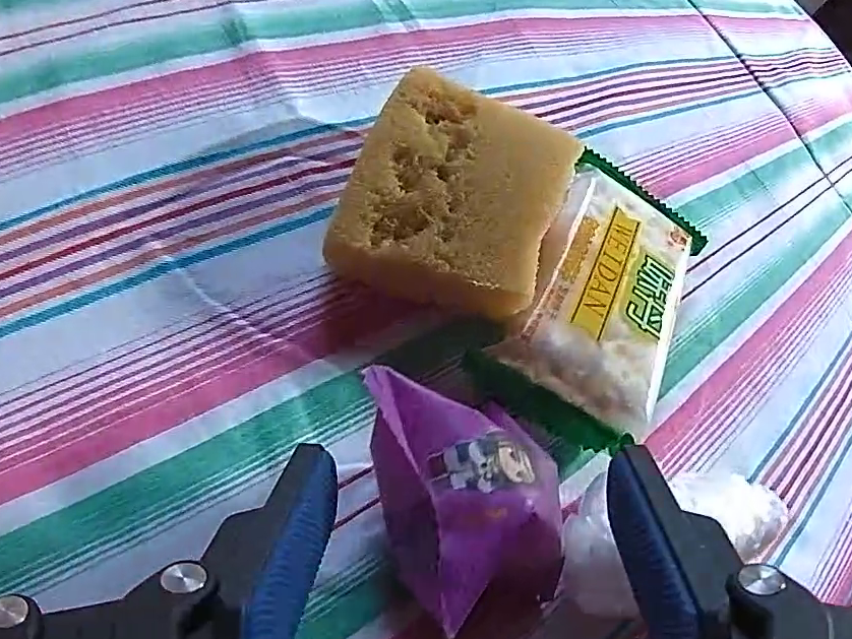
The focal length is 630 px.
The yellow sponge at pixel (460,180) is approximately 55 mm in width.
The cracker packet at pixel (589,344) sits 179 mm from the camera.
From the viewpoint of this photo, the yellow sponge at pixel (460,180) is 173 mm away.
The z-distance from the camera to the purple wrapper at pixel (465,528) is 118 mm.
